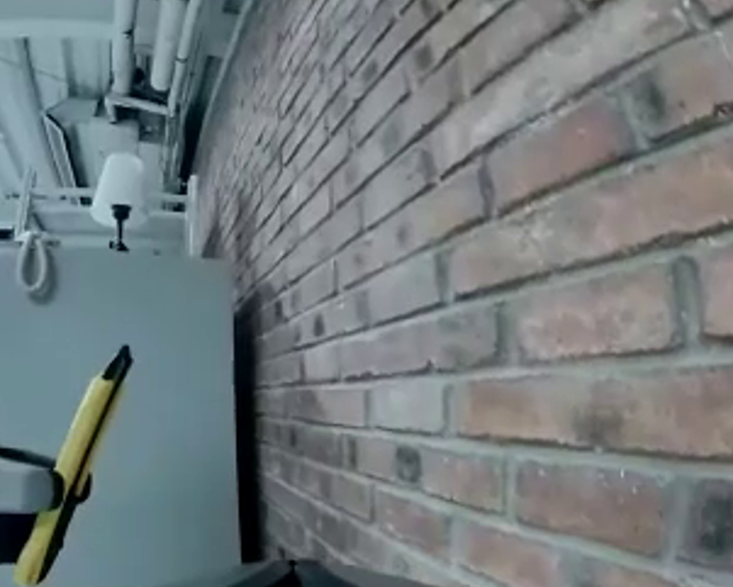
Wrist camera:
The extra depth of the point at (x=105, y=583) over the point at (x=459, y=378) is 10.8 centimetres.
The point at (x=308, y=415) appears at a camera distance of 54.4 centimetres.
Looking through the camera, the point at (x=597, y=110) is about 23.4 centimetres away.
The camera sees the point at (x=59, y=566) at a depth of 38.2 centimetres.
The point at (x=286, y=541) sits 56.6 centimetres from the camera.
